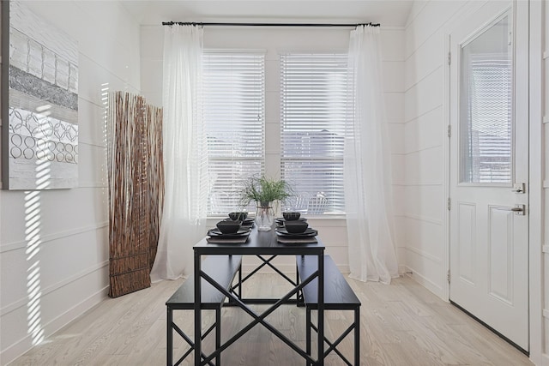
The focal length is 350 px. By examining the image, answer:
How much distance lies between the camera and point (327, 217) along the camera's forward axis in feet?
13.1

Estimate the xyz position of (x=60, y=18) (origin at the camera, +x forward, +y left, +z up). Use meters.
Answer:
(2.56, 1.55, 1.19)

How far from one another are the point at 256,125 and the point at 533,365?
312cm

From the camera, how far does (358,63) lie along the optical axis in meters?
3.84

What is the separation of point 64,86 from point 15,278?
1.34 meters

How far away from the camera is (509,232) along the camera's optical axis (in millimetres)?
2258

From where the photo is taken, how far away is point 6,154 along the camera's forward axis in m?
2.00

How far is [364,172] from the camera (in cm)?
379

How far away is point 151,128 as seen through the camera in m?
3.63

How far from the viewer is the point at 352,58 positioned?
3881 mm

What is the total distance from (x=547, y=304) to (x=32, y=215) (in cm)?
308

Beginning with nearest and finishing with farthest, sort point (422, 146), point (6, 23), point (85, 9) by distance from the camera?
point (6, 23), point (85, 9), point (422, 146)

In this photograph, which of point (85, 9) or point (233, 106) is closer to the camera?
point (85, 9)

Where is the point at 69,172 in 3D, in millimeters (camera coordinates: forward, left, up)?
(2600, 1508, 76)

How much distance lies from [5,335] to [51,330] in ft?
1.36

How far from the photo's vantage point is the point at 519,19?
2.19 metres

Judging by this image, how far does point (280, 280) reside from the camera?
3652 millimetres

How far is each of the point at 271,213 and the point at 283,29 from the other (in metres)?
2.66

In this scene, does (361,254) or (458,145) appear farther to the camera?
(361,254)

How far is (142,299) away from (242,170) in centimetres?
168

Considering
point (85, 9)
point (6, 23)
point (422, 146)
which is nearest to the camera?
point (6, 23)

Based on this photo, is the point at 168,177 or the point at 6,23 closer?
the point at 6,23

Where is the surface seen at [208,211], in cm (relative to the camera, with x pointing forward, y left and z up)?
(402, 74, -32)
